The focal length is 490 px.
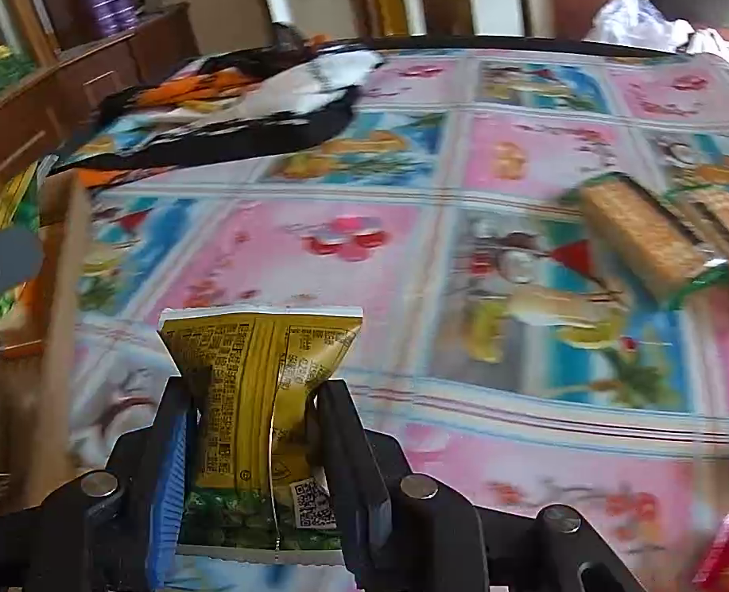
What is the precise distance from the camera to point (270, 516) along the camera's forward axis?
0.101 metres

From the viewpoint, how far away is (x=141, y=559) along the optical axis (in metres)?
0.063

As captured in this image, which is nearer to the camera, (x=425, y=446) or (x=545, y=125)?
(x=425, y=446)

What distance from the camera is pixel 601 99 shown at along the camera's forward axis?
1.281 ft

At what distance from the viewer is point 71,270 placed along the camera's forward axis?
24.4 centimetres

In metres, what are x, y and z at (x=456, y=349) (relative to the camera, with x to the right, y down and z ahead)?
(0.042, 0.024, 0.216)

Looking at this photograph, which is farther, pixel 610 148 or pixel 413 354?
pixel 610 148

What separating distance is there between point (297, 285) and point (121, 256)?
13.5 centimetres

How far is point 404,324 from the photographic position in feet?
0.754

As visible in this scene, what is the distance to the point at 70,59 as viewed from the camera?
111.0cm

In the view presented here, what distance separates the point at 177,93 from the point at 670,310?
0.494 meters

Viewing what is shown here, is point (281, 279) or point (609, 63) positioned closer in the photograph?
point (281, 279)

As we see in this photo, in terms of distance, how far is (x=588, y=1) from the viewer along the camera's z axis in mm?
1206

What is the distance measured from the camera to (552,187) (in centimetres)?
29.7

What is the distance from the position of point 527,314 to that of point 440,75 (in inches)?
12.76

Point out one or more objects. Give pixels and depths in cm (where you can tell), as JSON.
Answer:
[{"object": "colourful patterned cloth", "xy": [419, 234], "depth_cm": 27.6}, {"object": "white plastic bag", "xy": [641, 23]}]

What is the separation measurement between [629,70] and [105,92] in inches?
54.67

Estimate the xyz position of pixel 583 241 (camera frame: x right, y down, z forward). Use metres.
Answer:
(0.126, -0.028, 0.258)
